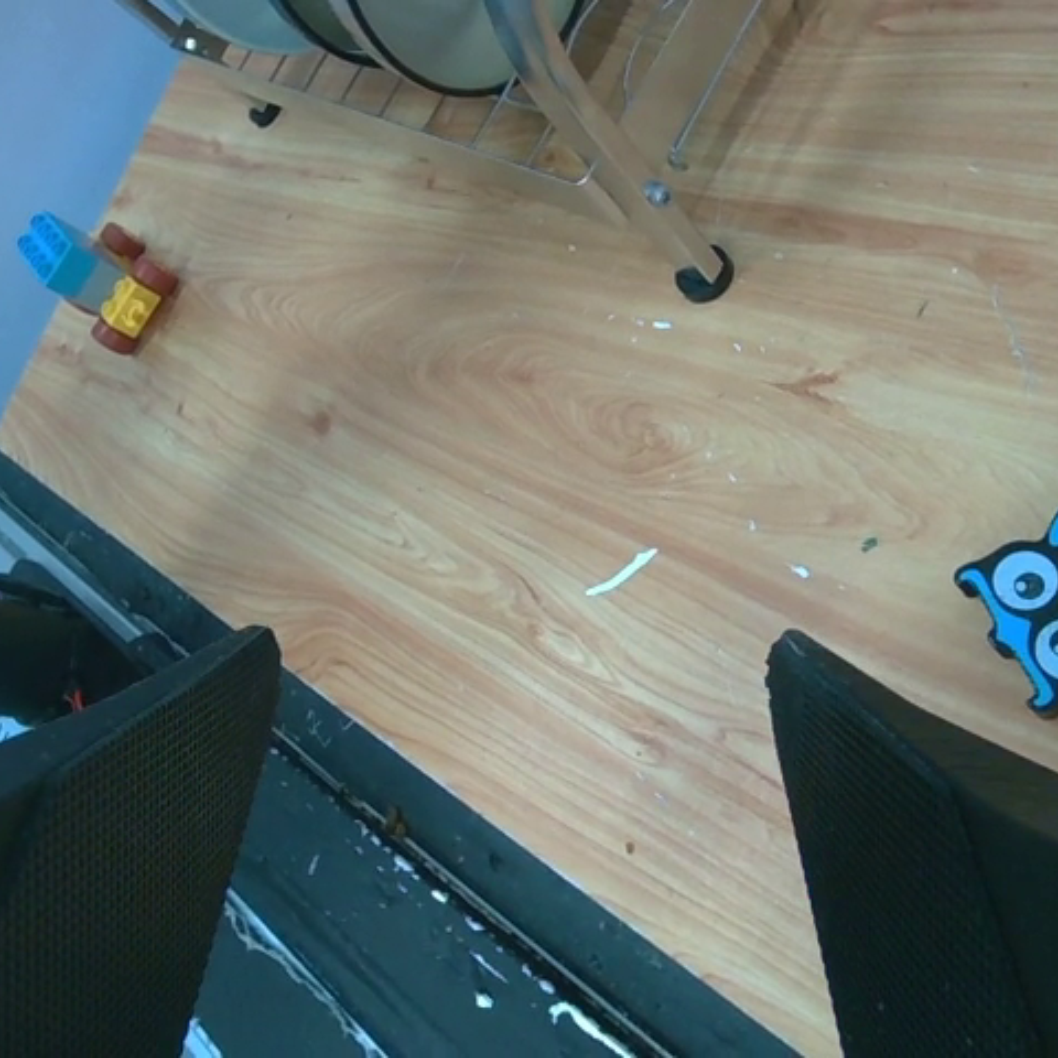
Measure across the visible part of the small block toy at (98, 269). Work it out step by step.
True size ~ 9.3 cm
Endpoints: (46, 214), (149, 323)
Size in the image = sqrt((149 - 46)**2 + (323 - 214)**2) = 150 px
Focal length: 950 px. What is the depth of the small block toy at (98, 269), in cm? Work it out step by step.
Distance = focal length * true size / size in the image = 950 * 9.3 / 150 = 58.9 cm
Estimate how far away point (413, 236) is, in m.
0.501
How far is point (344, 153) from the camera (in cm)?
55.7
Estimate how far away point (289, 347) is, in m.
0.533
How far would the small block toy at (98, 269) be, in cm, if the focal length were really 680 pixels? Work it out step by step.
Distance = focal length * true size / size in the image = 680 * 9.3 / 150 = 42.2 cm
